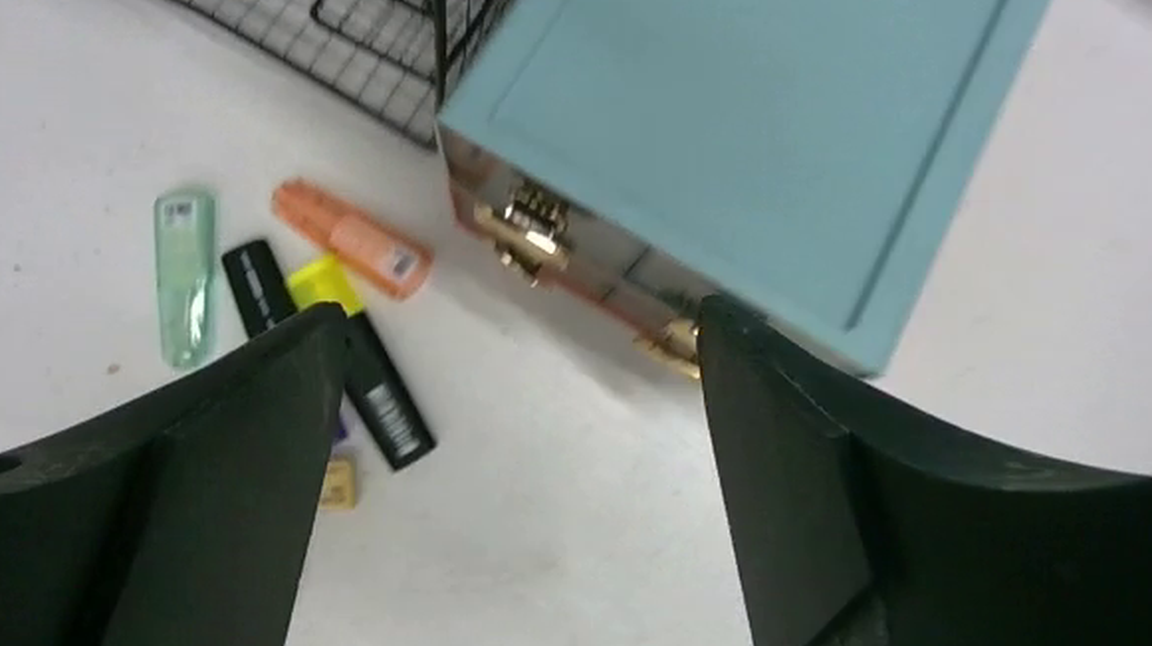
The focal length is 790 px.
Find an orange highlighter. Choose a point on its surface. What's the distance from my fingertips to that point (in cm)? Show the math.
Where the fingertips would meet: at (521, 315), depth ≈ 14.9 cm
Orange highlighter: at (379, 252), depth ≈ 37.5 cm
Ahead = object depth - fingertip depth = 37.5 - 14.9 = 22.6 cm
Right of the fingertips ≈ -7.6 cm
Down from the fingertips ≈ -0.1 cm
Distance = sqrt(ahead^2 + right^2 + down^2) = sqrt(22.6^2 + (-7.6)^2 + (-0.1)^2) = 23.8 cm
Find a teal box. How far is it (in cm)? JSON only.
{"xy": [754, 64], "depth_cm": 26.7}
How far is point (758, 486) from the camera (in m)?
0.105
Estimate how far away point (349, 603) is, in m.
0.348
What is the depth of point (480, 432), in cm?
37.1
